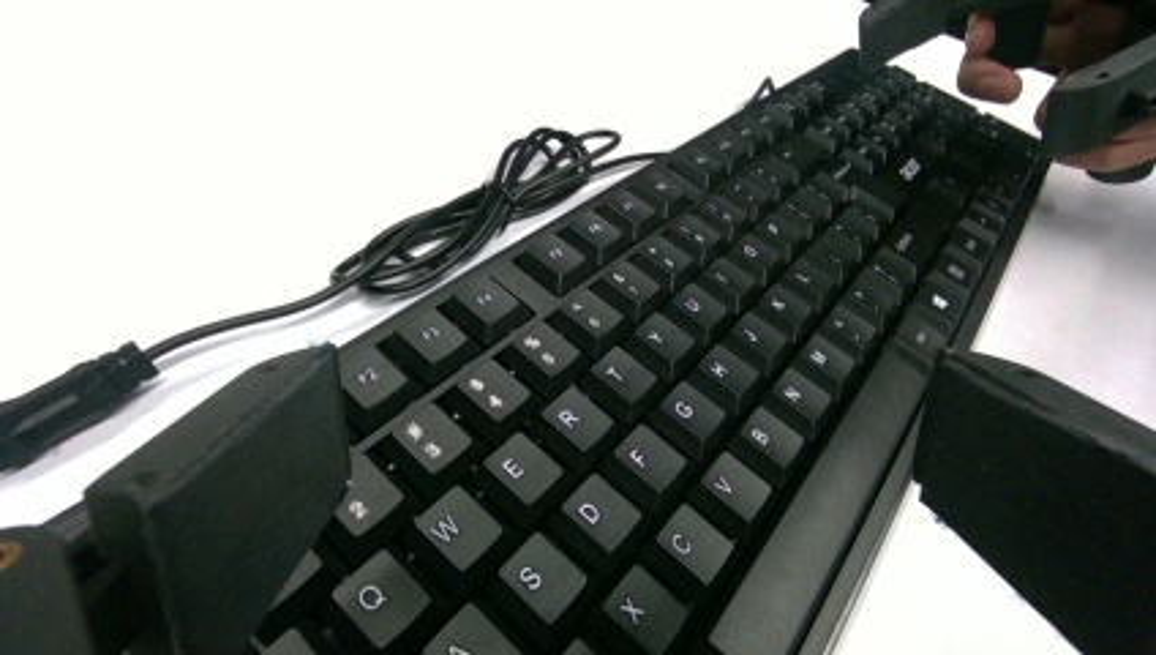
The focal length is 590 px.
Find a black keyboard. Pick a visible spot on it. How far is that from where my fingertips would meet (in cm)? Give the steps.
Where the fingertips would meet: at (628, 366), depth ≈ 11.4 cm
Black keyboard: at (636, 402), depth ≈ 15.1 cm
Ahead = object depth − fingertip depth = 15.1 − 11.4 = 3.7 cm
Right of the fingertips ≈ 0.5 cm
Down from the fingertips ≈ 1.2 cm
Total distance = √(ahead² + right² + down²) = √(3.7² + 0.5² + 1.2²) = 3.9 cm
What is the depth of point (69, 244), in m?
0.175
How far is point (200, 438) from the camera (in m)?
0.061
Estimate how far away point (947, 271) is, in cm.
21.9
